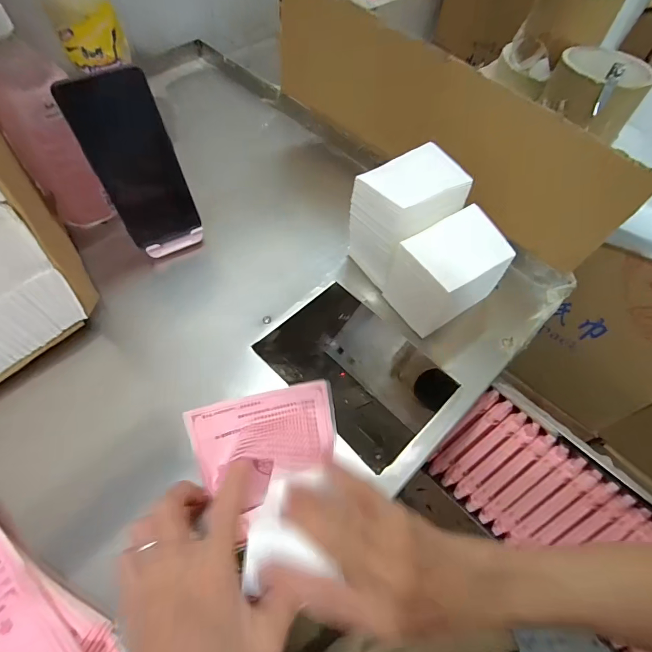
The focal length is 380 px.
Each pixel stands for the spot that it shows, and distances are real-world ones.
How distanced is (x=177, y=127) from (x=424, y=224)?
40.7cm

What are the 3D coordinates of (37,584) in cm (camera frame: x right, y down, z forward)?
(-19.6, 17.5, 25.7)

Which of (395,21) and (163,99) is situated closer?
(163,99)

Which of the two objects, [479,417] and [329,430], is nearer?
[329,430]

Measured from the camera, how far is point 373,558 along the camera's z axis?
0.240m

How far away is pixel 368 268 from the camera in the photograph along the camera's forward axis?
42.6 centimetres

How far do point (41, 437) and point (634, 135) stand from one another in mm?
807

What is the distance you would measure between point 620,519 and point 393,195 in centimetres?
36.9

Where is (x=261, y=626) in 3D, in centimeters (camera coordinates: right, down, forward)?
(-4.0, 18.6, 23.6)

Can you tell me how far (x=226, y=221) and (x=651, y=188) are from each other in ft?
1.391

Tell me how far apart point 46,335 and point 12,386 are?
0.062 meters

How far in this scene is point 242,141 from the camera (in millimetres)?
550

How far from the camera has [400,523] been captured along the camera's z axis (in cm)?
25.5

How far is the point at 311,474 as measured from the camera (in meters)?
0.303

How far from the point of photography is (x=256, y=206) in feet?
1.607

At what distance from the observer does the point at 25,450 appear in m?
0.397

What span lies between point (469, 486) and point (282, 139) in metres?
0.522

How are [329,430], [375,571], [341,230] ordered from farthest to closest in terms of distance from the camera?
[341,230] > [329,430] > [375,571]

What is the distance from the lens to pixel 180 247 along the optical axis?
0.441 m

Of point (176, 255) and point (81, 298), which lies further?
point (176, 255)

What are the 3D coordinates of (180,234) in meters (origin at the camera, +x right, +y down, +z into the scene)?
(-0.167, -0.106, 0.437)

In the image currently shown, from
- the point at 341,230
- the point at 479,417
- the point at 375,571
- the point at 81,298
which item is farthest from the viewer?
the point at 341,230

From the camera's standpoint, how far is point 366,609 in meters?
0.226
